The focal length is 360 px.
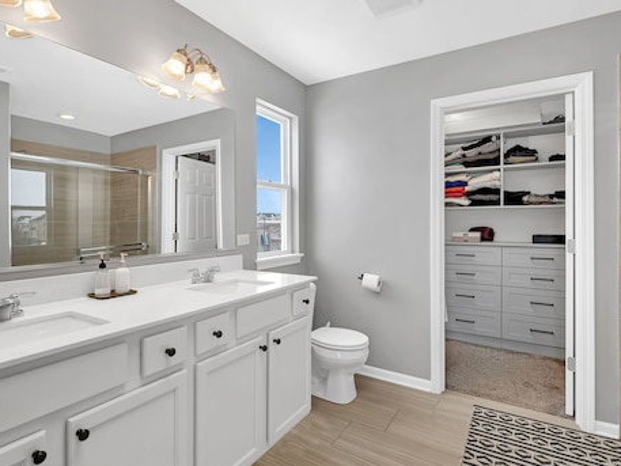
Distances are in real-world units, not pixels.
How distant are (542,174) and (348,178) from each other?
2.05m

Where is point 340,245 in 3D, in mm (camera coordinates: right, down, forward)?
(239, 99, 3109)

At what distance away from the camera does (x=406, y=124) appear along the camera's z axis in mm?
2782

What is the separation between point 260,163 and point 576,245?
2157 millimetres

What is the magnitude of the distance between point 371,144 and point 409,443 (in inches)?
81.2

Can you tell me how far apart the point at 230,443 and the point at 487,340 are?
2.97 m

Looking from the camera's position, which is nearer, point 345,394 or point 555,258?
point 345,394

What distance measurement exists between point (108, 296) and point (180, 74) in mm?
1207

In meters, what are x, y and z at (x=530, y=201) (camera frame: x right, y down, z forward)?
(2.04, -0.30, 3.53)

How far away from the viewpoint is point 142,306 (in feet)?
4.71

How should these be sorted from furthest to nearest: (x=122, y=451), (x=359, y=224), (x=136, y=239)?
(x=359, y=224)
(x=136, y=239)
(x=122, y=451)

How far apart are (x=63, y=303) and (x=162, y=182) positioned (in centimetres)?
77

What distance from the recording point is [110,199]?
5.57 feet

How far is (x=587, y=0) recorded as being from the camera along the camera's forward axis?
6.86 ft

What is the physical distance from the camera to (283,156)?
3.15m

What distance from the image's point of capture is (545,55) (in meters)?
2.38

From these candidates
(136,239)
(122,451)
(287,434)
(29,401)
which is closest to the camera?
(29,401)

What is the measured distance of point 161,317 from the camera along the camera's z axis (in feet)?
4.17

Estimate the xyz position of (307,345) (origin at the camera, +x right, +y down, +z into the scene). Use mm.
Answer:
(-28, 693, 2261)

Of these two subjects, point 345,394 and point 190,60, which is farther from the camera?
point 345,394

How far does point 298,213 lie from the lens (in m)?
3.14

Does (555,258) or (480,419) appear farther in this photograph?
(555,258)

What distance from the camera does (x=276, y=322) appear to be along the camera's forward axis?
1943mm
